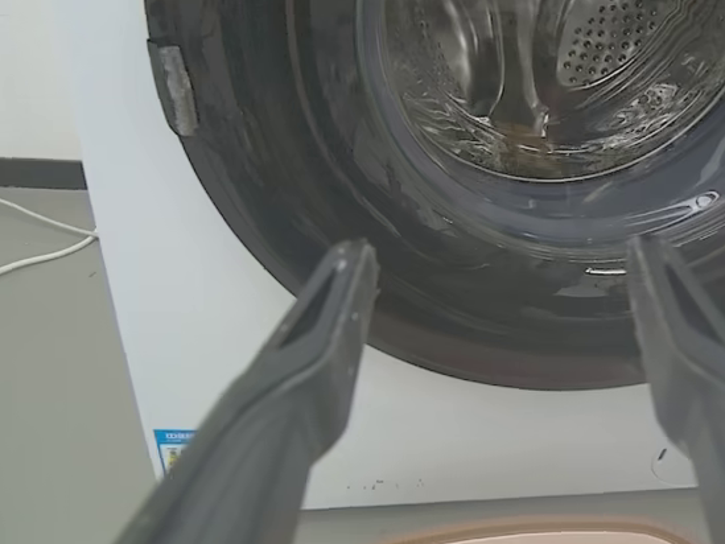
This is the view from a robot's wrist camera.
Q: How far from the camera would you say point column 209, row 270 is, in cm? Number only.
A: 47.4
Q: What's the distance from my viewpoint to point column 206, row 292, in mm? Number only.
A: 487
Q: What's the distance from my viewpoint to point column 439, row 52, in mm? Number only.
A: 419
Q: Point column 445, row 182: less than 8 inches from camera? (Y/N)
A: N
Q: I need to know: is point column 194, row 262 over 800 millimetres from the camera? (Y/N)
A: N
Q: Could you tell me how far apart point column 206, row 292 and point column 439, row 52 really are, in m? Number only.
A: 0.230
